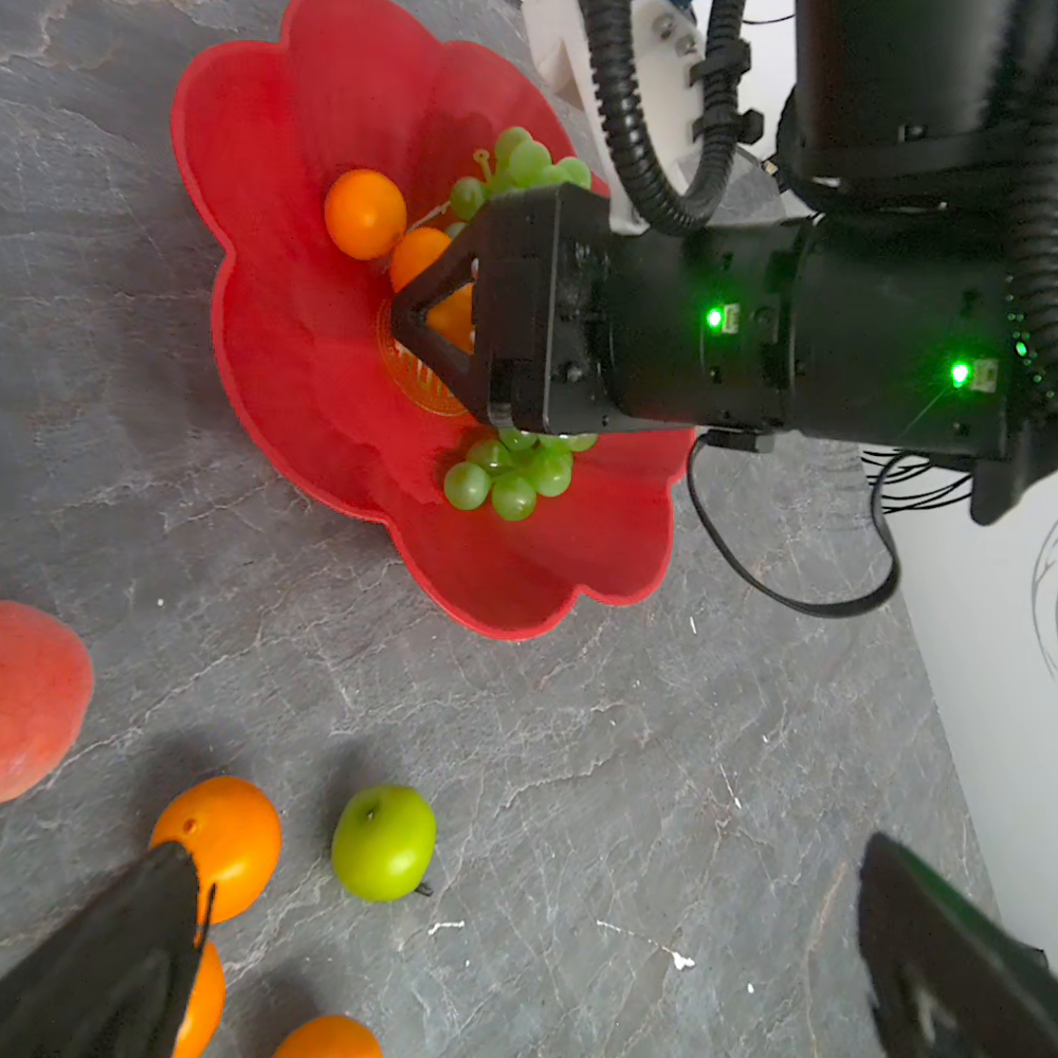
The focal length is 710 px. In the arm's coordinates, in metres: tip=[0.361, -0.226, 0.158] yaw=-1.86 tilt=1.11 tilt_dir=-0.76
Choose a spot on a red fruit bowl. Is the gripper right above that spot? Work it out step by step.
Red fruit bowl: pixel (344, 96)
Where the gripper would land: (145, 860)
Offset right in the picture: about 0.007 m
Offset up in the picture: about 0.259 m
Picture right, in the arm's axes = (cos(yaw), sin(yaw)) = (cos(-1.86), sin(-1.86)) = (-0.285, -0.958)
Picture up, in the arm's axes = (-sin(yaw), cos(yaw)) = (0.958, -0.285)
Move = offset right * picture right + offset up * picture up = 0.007 * (-0.285, -0.958) + 0.259 * (0.958, -0.285) = (0.246, -0.081) m
Goal = tip + move = (0.361, -0.226) + (0.246, -0.081) = (0.607, -0.307) m
Length of the move = sqrt(0.246^2 + (-0.081)^2) = 0.259 m
Lined up (within 0.02 m)? 0.259 >= 0.02, so no
